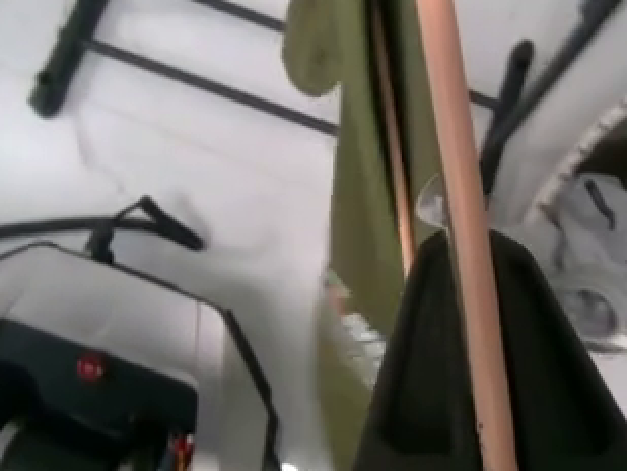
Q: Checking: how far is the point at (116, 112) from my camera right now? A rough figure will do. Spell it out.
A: one thousand one hundred fifty-nine millimetres
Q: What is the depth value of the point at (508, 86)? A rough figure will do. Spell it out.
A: one thousand one hundred nineteen millimetres
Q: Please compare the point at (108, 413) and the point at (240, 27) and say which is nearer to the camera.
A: the point at (108, 413)
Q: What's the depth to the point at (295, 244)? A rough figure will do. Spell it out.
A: one thousand one hundred sixteen millimetres
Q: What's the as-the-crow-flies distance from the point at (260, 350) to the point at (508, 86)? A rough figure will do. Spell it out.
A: six hundred fifteen millimetres
